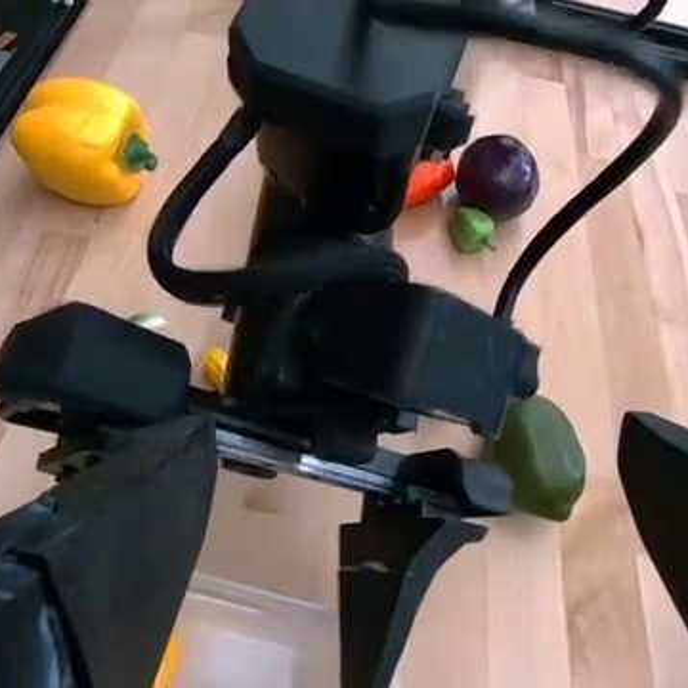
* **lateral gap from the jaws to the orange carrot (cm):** 5.4 to the right
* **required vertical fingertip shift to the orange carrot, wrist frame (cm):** 0.7 up
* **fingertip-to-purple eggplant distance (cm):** 41.3
